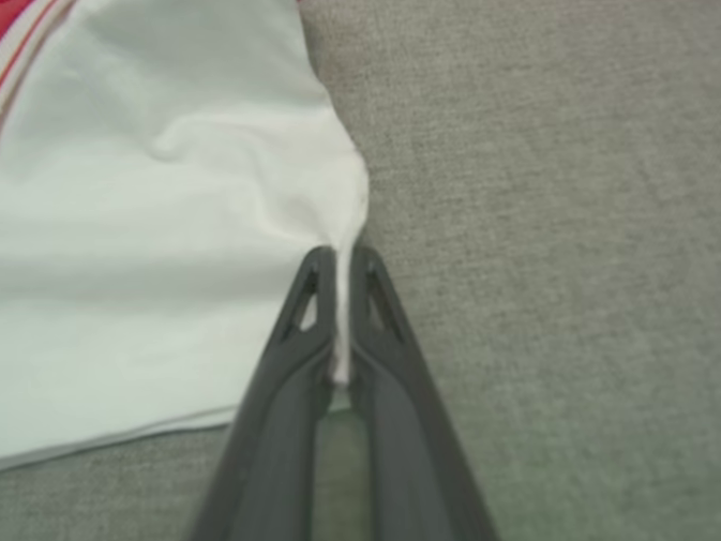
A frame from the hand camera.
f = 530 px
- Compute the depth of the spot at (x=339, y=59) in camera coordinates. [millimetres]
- 136 millimeters
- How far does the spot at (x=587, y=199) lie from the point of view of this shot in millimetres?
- 113 millimeters
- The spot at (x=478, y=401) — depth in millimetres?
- 95 millimeters
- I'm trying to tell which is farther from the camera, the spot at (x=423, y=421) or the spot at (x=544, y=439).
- the spot at (x=544, y=439)
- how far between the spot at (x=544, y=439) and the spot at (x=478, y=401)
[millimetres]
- 12 millimeters
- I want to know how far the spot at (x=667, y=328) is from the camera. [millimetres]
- 100 millimeters
